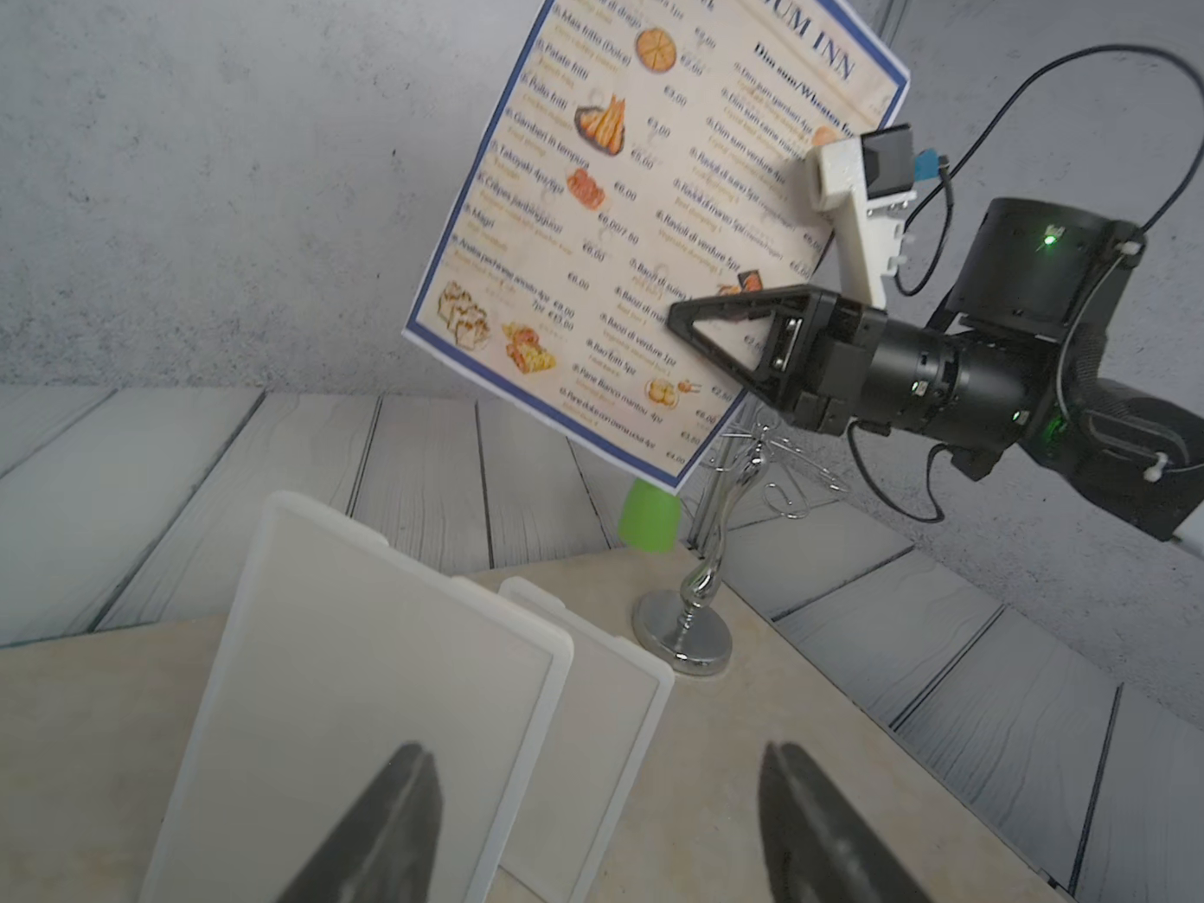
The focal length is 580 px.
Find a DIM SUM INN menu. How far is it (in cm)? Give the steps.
Pixel: (697, 64)
Opposite edges: (505, 90), (819, 255)
Size in pixels = sqrt((819 - 505)^2 + (255 - 90)^2) = 355 px
True size ≈ 18.9 cm
Depth = focal length * true size / size in pixels = 580 * 18.9 / 355 = 30.9 cm
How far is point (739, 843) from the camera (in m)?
0.573
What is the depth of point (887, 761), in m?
0.735
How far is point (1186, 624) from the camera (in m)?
0.604
